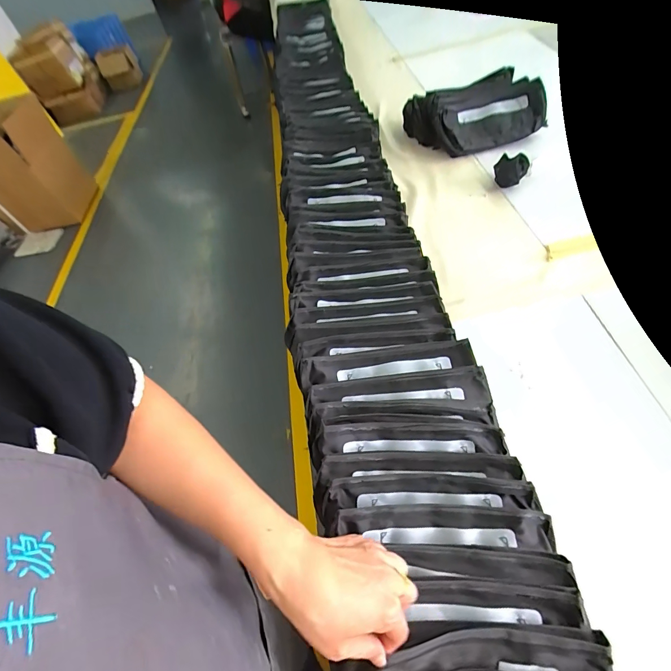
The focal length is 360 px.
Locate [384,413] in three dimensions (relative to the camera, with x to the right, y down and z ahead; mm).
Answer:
(64, 102, 469)

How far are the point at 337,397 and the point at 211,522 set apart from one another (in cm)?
23.8

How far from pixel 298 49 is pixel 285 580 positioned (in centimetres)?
155.5

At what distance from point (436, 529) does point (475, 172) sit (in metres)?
0.75

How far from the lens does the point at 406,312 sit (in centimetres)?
56.7

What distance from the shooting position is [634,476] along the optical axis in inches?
17.18

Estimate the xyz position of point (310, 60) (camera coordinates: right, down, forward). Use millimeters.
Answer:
(-88, -965, 1256)

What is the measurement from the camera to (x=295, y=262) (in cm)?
66.0

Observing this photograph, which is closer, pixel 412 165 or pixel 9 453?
pixel 9 453

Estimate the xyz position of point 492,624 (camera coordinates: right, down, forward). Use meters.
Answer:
(0.147, 0.270, 0.334)

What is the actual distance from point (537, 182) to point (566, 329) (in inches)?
20.66

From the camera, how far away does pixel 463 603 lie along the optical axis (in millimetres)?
348

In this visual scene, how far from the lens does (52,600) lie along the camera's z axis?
0.427ft

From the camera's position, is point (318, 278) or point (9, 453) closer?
point (9, 453)

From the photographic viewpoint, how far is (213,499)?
0.909ft

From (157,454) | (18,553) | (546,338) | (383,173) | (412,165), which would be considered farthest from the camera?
(412,165)

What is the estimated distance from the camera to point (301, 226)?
71.7 cm

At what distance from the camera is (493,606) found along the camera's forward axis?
0.34 meters

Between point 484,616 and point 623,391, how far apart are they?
0.34 meters

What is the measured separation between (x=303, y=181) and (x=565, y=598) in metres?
0.80

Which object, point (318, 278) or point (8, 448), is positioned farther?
point (318, 278)

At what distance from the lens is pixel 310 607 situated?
0.25 m

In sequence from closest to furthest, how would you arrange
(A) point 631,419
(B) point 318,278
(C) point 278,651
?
(C) point 278,651
(A) point 631,419
(B) point 318,278
